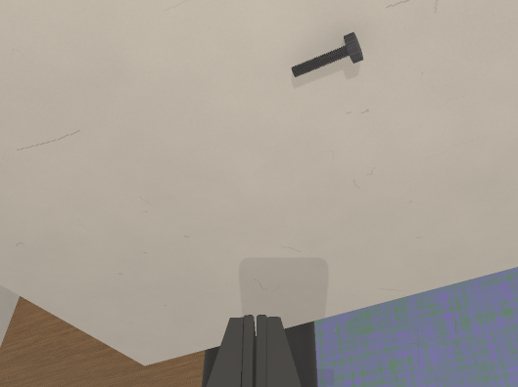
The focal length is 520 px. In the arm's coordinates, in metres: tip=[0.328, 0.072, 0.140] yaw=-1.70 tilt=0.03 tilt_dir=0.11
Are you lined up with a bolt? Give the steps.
Bolt: pixel (332, 56)
Where the gripper would land: (262, 89)
Error right in the image ≈ 0.024 m
Error up in the image ≈ 0.018 m
Image right, in the arm's axes = (cos(yaw), sin(yaw)) = (cos(-1.70), sin(-1.70)) = (-0.129, -0.992)
Image up, in the arm's axes = (-sin(yaw), cos(yaw)) = (0.992, -0.129)
Move = error right * image right + error up * image up = 0.024 * (-0.129, -0.992) + 0.018 * (0.992, -0.129) = (0.015, -0.026) m
Goal = tip + move = (0.328, 0.072) + (0.015, -0.026) = (0.343, 0.046) m
Distance to move = sqrt(0.015^2 + (-0.026)^2) = 0.030 m
Lined up (within 0.02 m)? 0.030 >= 0.02, so no
